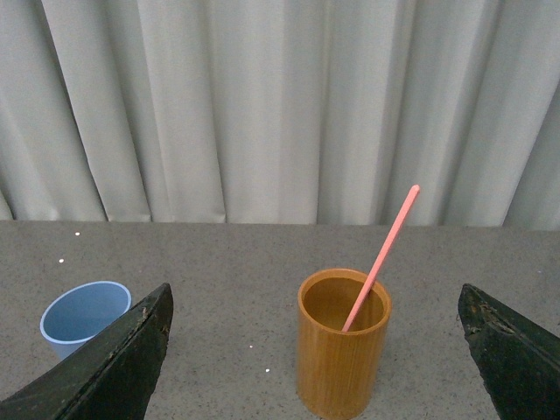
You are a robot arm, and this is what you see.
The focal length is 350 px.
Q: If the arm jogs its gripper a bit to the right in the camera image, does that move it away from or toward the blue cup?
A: Away from
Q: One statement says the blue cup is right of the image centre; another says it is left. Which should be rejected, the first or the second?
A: The first
